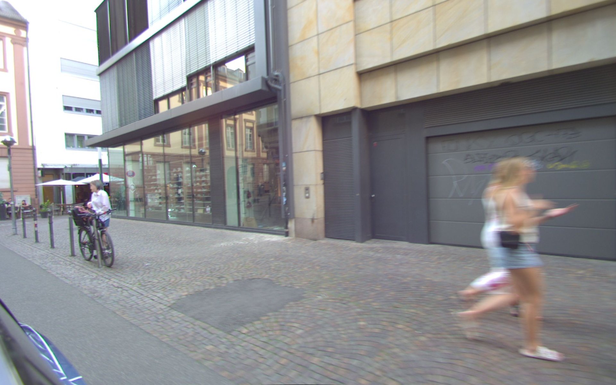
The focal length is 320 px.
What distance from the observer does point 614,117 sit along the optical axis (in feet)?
16.7

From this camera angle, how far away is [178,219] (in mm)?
12783

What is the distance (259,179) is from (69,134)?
21.8 metres

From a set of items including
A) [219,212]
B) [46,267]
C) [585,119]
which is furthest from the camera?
[219,212]

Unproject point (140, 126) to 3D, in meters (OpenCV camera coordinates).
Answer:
(-6.61, -2.56, 12.95)

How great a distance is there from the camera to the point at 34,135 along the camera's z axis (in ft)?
77.4

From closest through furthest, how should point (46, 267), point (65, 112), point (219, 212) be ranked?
1. point (46, 267)
2. point (219, 212)
3. point (65, 112)

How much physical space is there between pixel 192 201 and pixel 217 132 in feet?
9.40

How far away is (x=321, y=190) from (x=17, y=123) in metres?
26.0

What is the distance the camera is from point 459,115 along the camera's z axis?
252 inches

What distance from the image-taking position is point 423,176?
700 cm

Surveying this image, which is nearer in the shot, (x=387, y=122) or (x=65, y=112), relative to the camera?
(x=387, y=122)

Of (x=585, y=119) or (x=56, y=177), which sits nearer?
(x=585, y=119)

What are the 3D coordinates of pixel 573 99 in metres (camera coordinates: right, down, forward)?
(4.45, -1.48, 5.28)

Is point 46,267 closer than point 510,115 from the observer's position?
No

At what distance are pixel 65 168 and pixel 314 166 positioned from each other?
83.3ft

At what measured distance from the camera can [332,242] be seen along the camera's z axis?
7785 mm

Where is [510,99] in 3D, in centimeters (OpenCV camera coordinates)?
(380, -163, 587)

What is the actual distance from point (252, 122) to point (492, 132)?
21.8ft

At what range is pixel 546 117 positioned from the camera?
554cm

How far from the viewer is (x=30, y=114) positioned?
923 inches

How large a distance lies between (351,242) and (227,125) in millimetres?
5806

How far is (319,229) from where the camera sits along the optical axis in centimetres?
810
